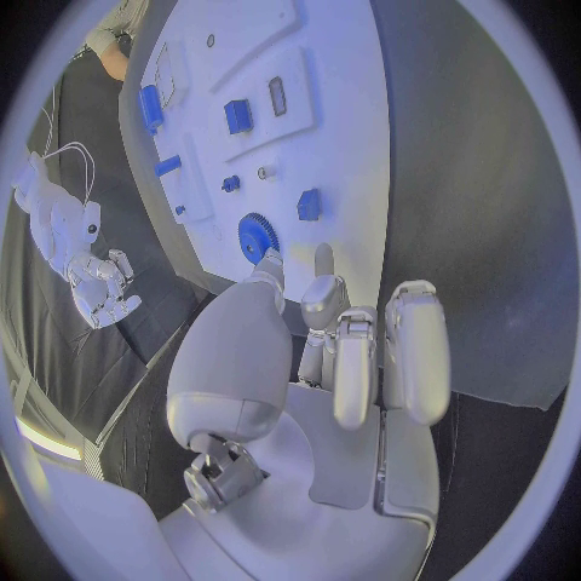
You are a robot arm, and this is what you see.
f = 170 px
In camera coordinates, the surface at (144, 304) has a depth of 34.2 in.
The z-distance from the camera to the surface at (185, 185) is 8.0 in.
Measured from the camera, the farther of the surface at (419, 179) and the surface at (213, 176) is the surface at (213, 176).
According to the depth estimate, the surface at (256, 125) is 4.4 in from the camera.
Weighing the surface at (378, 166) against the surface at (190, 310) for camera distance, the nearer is the surface at (378, 166).
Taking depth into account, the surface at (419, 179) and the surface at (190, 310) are 63.7 in apart.
